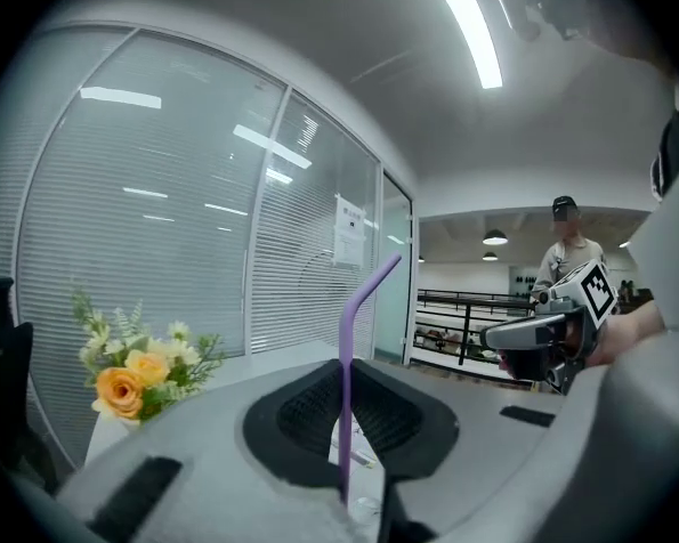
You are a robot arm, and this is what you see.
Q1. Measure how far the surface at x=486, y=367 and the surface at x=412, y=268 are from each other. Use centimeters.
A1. 176.8

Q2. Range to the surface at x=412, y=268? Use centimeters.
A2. 230.6

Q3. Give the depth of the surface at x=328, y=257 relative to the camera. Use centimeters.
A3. 111.1

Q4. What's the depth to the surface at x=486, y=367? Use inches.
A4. 67.3

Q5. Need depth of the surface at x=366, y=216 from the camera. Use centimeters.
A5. 143.4

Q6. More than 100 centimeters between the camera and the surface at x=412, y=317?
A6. Yes.

